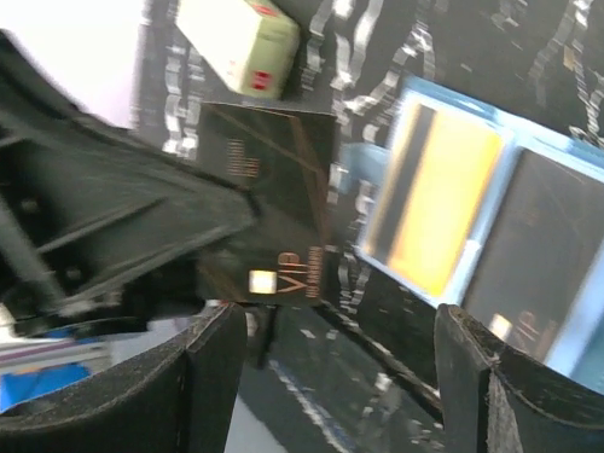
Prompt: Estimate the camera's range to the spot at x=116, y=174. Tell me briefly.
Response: The range from the camera to the spot at x=116, y=174 is 205 mm.

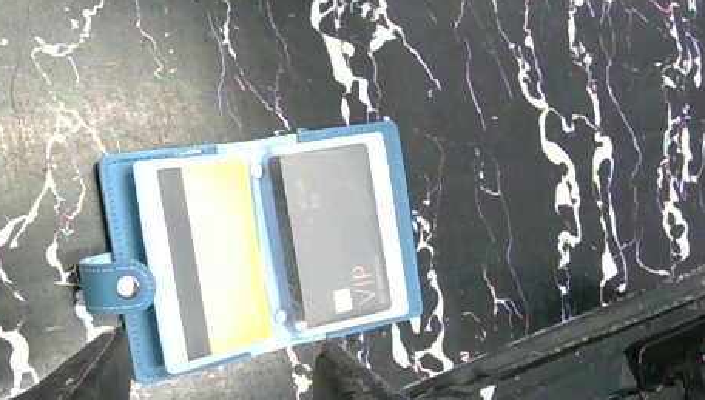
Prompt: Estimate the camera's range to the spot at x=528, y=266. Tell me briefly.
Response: The range from the camera to the spot at x=528, y=266 is 432 mm.

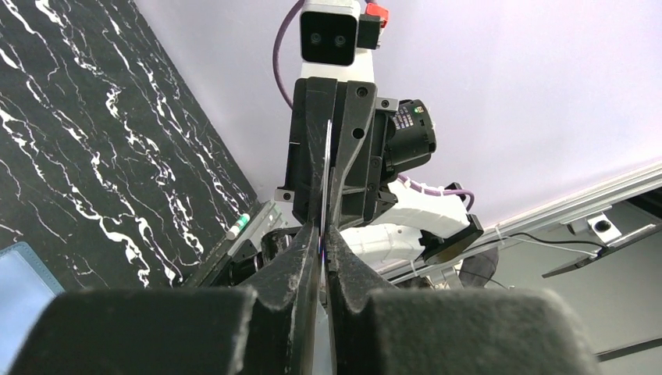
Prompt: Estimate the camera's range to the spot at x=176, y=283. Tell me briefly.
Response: The range from the camera to the spot at x=176, y=283 is 460 mm.

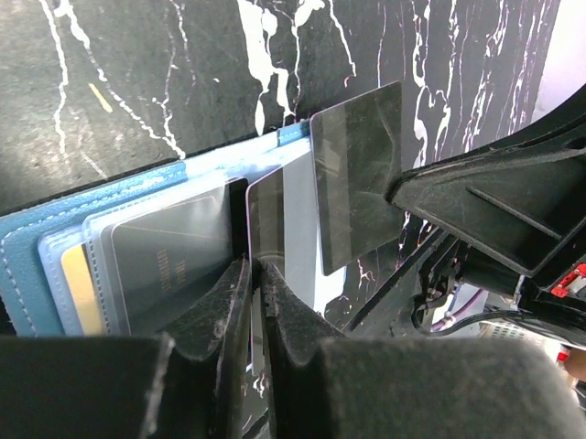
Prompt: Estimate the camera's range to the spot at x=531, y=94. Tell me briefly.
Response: The range from the camera to the spot at x=531, y=94 is 521 mm.

